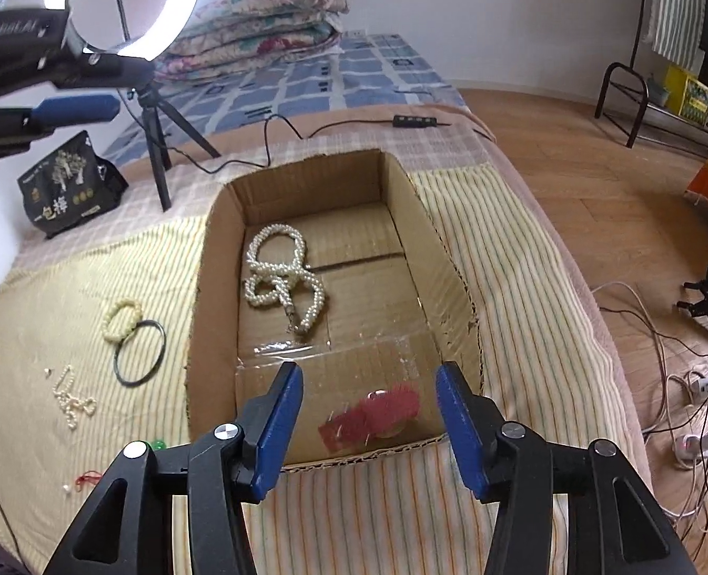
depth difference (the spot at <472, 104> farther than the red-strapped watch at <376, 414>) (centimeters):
111.2
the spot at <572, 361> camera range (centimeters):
21.1
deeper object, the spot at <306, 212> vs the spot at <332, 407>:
spot at <306, 212>
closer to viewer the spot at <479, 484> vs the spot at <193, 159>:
spot at <479, 484>
